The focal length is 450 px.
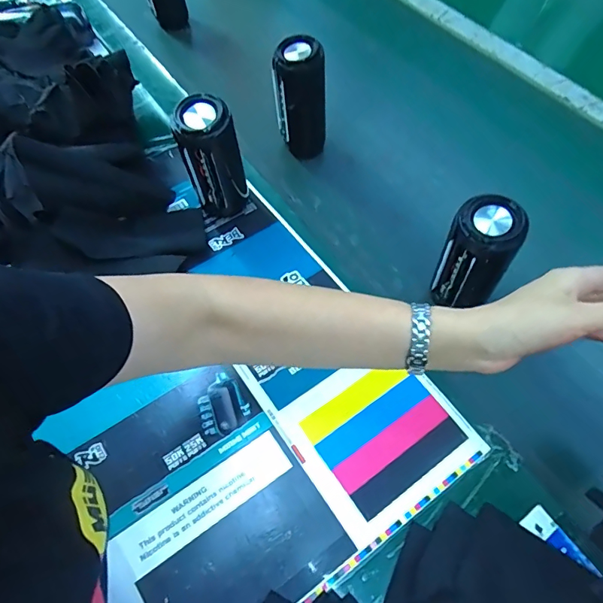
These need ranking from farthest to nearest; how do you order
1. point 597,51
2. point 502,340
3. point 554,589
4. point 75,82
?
point 597,51
point 75,82
point 554,589
point 502,340

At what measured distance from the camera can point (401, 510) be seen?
395 millimetres

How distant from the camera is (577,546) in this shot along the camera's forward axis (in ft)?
1.25

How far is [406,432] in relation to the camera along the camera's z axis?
0.43 m

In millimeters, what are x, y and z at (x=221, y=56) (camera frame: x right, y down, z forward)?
(-149, -458, 831)

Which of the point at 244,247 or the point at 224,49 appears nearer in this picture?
the point at 244,247

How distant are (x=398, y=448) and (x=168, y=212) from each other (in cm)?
37.3

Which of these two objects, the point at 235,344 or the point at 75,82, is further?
the point at 75,82

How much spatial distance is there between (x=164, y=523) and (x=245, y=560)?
7.7cm

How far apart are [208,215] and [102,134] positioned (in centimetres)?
14.6

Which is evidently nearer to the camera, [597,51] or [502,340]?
[502,340]

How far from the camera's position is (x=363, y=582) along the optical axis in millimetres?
368

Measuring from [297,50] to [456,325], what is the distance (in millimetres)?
391

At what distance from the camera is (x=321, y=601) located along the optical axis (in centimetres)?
36.0

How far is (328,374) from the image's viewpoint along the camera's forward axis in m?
0.46

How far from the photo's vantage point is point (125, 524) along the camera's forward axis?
384mm

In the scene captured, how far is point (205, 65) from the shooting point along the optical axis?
833mm

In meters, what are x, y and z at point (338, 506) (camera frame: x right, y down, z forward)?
(0.033, 0.182, 0.396)

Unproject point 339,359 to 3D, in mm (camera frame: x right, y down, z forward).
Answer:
(30, 46, 353)

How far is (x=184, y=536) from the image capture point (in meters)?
0.38

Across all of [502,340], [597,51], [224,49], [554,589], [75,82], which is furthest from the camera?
[597,51]

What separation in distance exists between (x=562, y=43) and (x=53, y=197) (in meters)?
1.29

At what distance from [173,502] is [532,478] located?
329 millimetres
